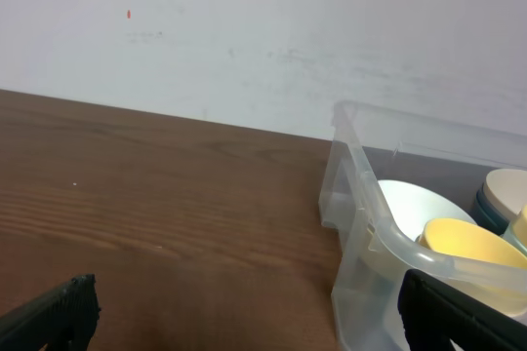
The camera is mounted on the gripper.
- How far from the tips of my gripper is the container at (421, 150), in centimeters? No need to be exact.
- approximately 40 cm
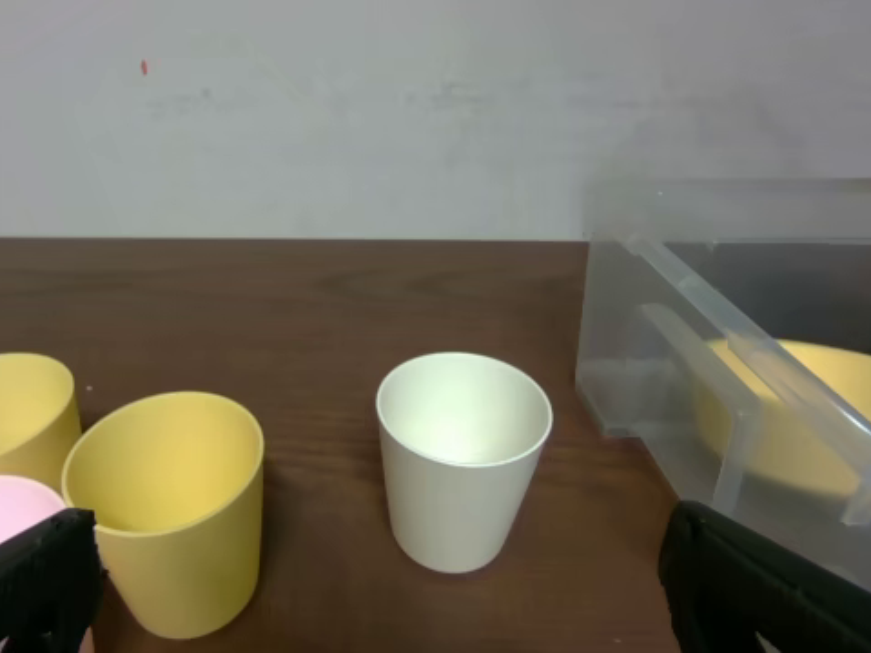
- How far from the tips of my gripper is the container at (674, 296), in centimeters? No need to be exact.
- approximately 23 cm
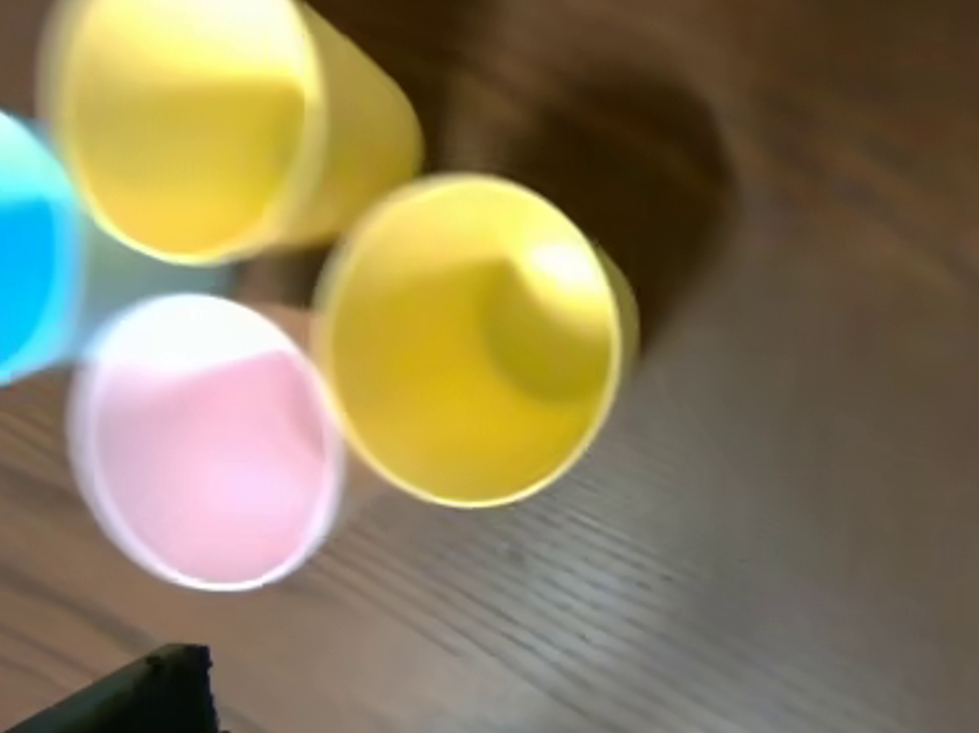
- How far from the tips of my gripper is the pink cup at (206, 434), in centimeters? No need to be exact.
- approximately 20 cm
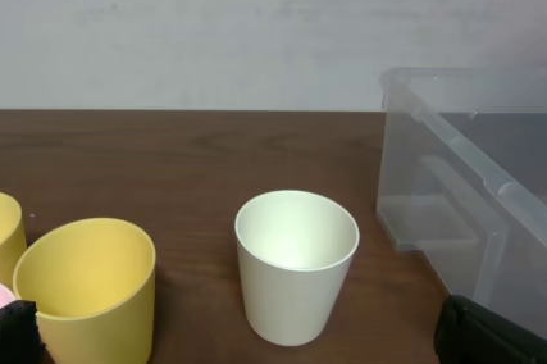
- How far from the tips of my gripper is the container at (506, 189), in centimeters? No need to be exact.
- approximately 18 cm
